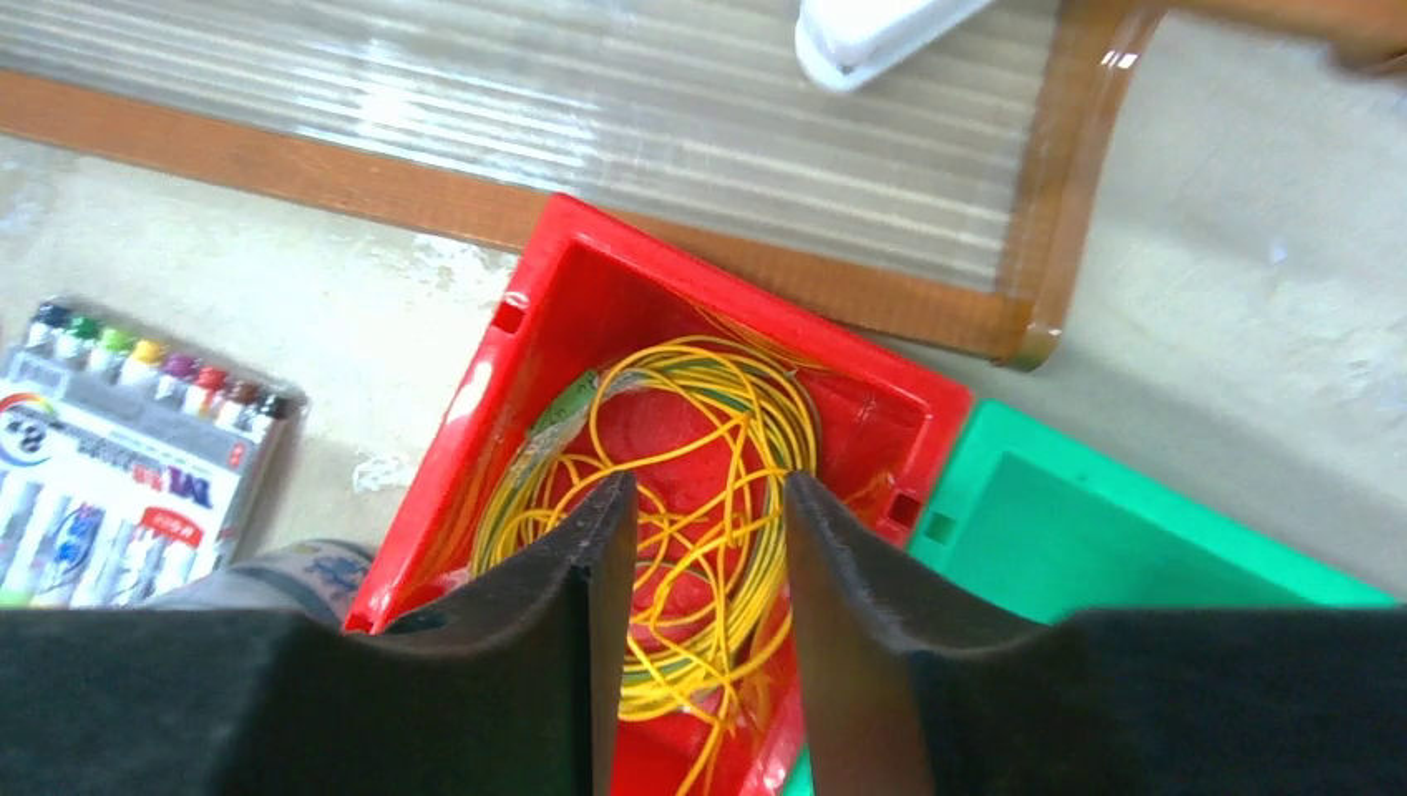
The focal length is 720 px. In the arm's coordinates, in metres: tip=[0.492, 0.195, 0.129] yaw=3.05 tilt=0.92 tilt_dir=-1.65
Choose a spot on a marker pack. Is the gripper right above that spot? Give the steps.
Marker pack: pixel (143, 427)
Spot straight below the gripper: (716, 460)
Error right in the picture ~ -0.200 m
Error up in the picture ~ 0.012 m
Picture right, in the arm's axes = (cos(yaw), sin(yaw)) = (cos(3.05), sin(3.05)) = (-0.996, 0.091)
Picture up, in the arm's axes = (-sin(yaw), cos(yaw)) = (-0.091, -0.996)
Move = error right * picture right + error up * picture up = -0.200 * (-0.996, 0.091) + 0.012 * (-0.091, -0.996) = (0.198, -0.030) m
New position = tip + move = (0.492, 0.195) + (0.198, -0.030) = (0.690, 0.165) m
Distance to move = sqrt(0.198**2 + (-0.030)**2) = 0.200 m
Lined up (within 0.02 m)? 0.200 >= 0.02, so no
